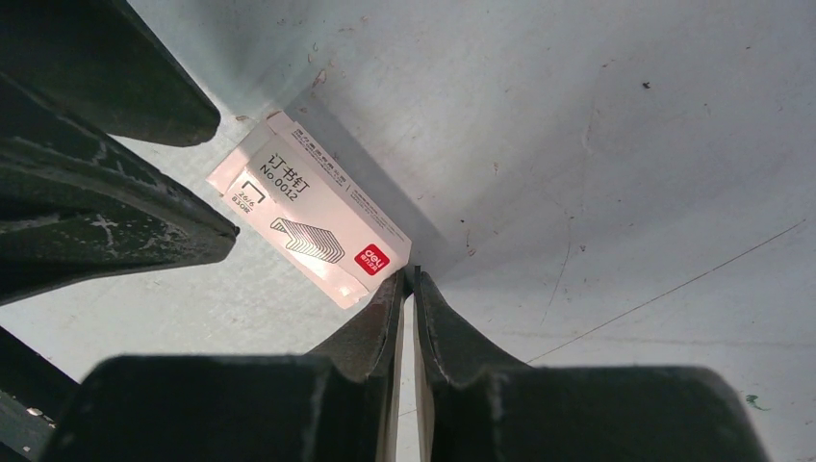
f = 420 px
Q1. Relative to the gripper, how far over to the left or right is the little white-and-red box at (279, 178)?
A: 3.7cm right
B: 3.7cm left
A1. B

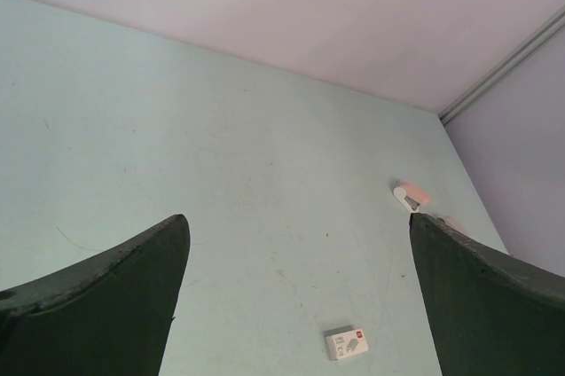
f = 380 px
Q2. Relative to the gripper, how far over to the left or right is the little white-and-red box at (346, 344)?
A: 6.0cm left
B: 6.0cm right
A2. B

